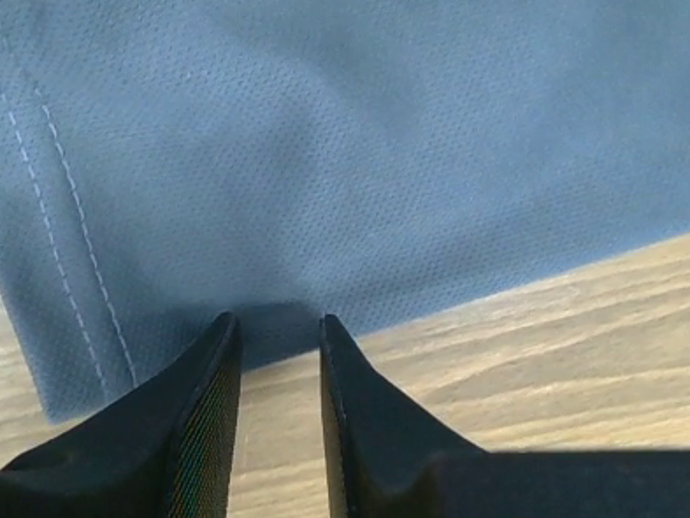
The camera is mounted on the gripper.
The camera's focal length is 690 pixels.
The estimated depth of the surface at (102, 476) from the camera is 6 cm.
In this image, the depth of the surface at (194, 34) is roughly 13 cm.
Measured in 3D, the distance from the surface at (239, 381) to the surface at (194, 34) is 7 cm.
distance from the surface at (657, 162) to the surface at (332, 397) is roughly 11 cm
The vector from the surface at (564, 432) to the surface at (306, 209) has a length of 10 cm.
